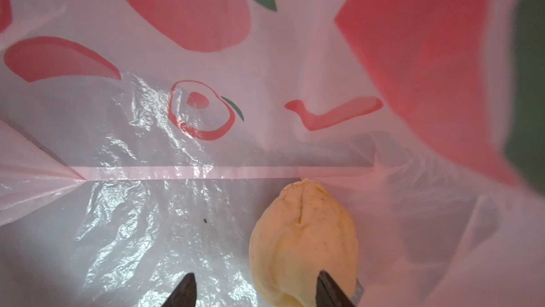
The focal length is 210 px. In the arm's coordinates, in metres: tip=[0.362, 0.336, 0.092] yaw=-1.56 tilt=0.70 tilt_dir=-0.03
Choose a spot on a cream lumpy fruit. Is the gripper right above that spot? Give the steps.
Cream lumpy fruit: pixel (302, 240)
Spot straight below the gripper: (249, 265)
Error right in the picture ≈ 0.031 m
Error up in the picture ≈ 0.016 m
Picture right, in the arm's axes = (cos(yaw), sin(yaw)) = (cos(-1.56), sin(-1.56)) = (0.011, -1.000)
Picture up, in the arm's axes = (-sin(yaw), cos(yaw)) = (1.000, 0.011)
Move = error right · picture right + error up · picture up = 0.031 · (0.011, -1.000) + 0.016 · (1.000, 0.011) = (0.016, -0.031) m
Target = tip + move = (0.362, 0.336) + (0.016, -0.031) = (0.378, 0.305) m
Length of the move = √(0.016² + (-0.031)²) = 0.035 m
Lined up (within 0.02 m)? 0.035 ≥ 0.02, so no
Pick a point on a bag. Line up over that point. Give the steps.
Bag: pixel (150, 128)
Spot straight below the gripper: (249, 265)
Error right in the picture ≈ -0.081 m
Error up in the picture ≈ 0.096 m
Picture right, in the arm's axes = (cos(yaw), sin(yaw)) = (cos(-1.56), sin(-1.56)) = (0.011, -1.000)
Picture up, in the arm's axes = (-sin(yaw), cos(yaw)) = (1.000, 0.011)
Move = error right · picture right + error up · picture up = -0.081 · (0.011, -1.000) + 0.096 · (1.000, 0.011) = (0.095, 0.082) m
Target = tip + move = (0.362, 0.336) + (0.095, 0.082) = (0.457, 0.418) m
Length of the move = √(0.095² + 0.082²) = 0.125 m
Lined up before moving (within 0.02 m)? 0.125 ≥ 0.02, so no
